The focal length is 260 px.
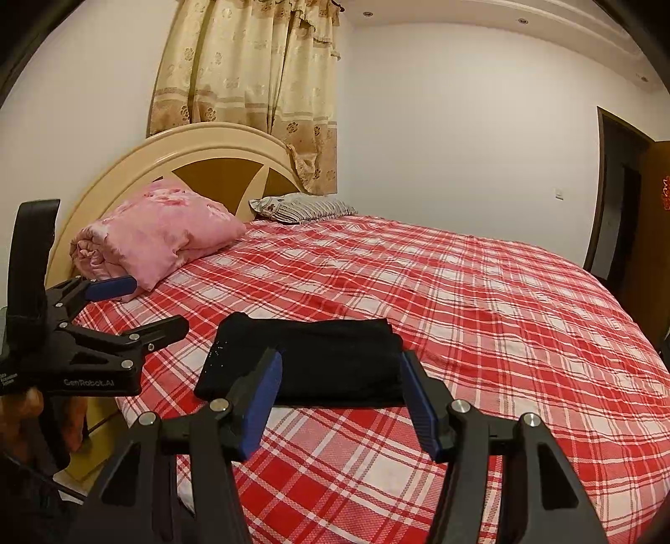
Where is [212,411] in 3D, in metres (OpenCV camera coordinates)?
(-0.043, 0.043, 0.074)

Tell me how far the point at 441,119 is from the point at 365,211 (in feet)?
3.85

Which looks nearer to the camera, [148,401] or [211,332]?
[148,401]

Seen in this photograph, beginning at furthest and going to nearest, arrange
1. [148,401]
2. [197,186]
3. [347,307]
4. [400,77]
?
1. [400,77]
2. [197,186]
3. [347,307]
4. [148,401]

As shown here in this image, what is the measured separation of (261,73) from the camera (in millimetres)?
1069

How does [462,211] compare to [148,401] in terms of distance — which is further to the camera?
[462,211]

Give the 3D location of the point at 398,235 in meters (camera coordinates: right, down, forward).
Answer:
(0.285, -0.248, 1.175)

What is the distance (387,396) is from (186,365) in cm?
31.1

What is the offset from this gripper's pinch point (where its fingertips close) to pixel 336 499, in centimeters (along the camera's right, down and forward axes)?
(-0.2, 17.5, 6.4)

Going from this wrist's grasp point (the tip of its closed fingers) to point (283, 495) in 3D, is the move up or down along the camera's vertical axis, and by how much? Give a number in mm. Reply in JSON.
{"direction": "down", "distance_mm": 175}

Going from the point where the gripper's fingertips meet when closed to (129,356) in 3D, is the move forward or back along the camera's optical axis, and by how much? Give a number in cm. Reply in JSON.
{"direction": "back", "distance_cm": 2.4}

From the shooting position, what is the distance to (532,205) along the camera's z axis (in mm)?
1696

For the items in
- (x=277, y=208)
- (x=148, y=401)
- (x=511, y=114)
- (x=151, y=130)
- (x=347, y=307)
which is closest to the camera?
(x=148, y=401)

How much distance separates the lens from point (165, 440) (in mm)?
60

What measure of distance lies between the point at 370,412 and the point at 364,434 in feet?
0.12

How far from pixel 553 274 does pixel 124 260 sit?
150.4 cm

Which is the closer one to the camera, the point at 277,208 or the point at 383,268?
the point at 383,268

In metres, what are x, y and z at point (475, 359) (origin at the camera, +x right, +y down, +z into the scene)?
(0.242, 0.126, 0.393)

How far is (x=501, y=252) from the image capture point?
1.07 metres

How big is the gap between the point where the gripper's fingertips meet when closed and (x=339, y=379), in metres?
0.20

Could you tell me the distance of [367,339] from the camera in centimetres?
38.0

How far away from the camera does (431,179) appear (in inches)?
80.52

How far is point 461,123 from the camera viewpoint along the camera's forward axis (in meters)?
1.73

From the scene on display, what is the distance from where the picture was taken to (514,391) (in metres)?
0.31

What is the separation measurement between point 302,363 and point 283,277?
1.230 ft

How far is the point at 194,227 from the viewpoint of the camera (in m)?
0.67

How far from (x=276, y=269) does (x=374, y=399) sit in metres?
0.51
